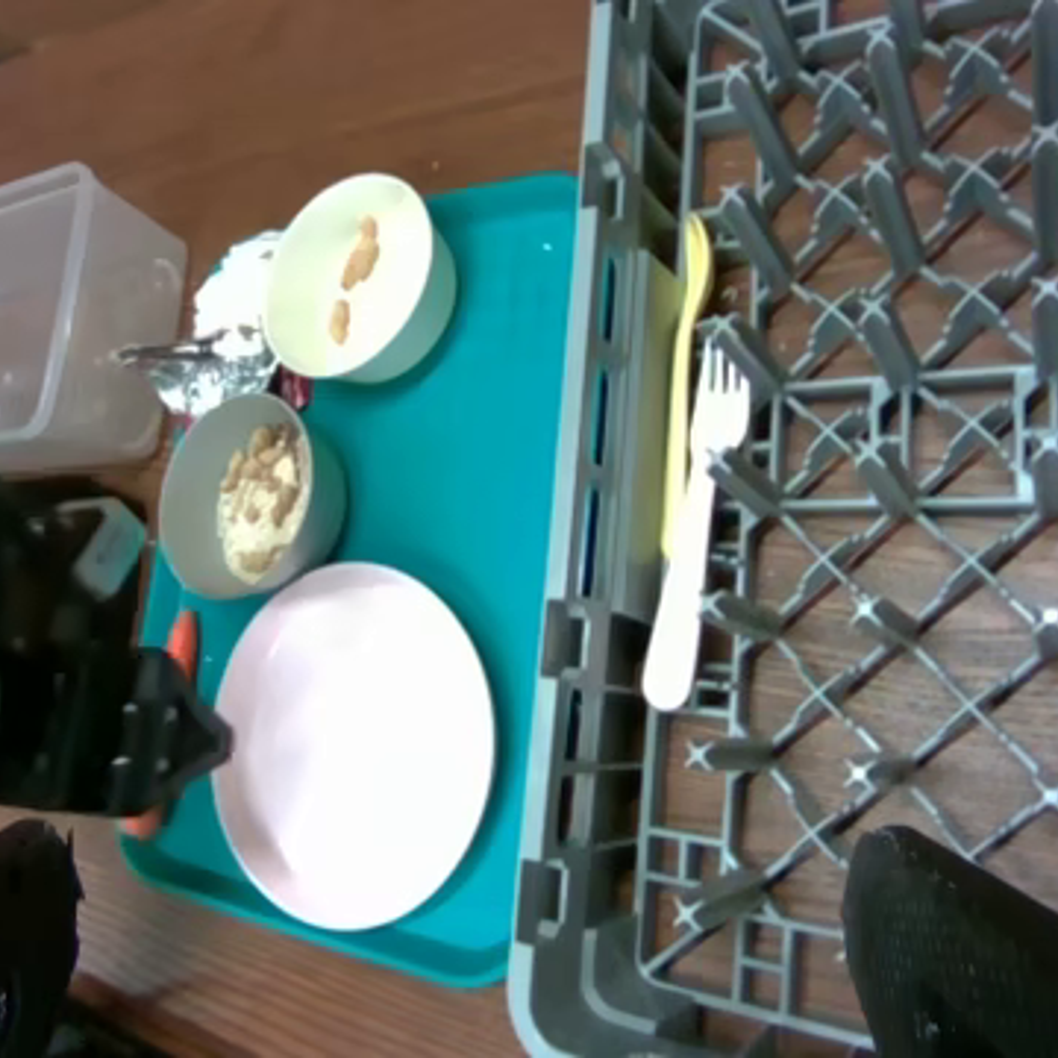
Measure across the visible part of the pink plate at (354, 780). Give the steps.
Actual size ≈ 18.4 cm
Edge pixels: (352, 565), (352, 927)
Apparent size = 927 - 565 = 362 px
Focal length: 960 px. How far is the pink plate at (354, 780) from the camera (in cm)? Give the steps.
Depth = focal length * actual size / apparent size = 960 * 18.4 / 362 = 48.8 cm
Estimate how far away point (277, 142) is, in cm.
66.1
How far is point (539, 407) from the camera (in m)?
0.496
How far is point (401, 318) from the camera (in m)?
0.549
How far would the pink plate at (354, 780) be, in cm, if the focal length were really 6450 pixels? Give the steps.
Depth = focal length * actual size / apparent size = 6450 * 18.4 / 362 = 327.8 cm
